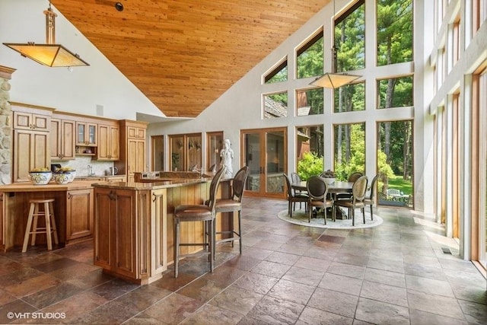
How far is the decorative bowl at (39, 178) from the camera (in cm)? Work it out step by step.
Edges: (29, 176), (52, 175)
Physical span ≈ 33.9 cm
Span in pixels = √((52 − 29)² + (176 − 175)²) = 23 px
Focal length ≈ 250 px
Depth = focal length × physical span / span in pixels = 250 × 33.9 / 23 = 368.5 cm
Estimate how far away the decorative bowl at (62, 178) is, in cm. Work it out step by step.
Edges: (53, 179), (69, 178)
Physical span ≈ 25.2 cm
Span in pixels = √((69 − 53)² + (179 − 178)²) = 16 px
Depth = focal length × physical span / span in pixels = 250 × 25.2 / 16 = 393.8 cm
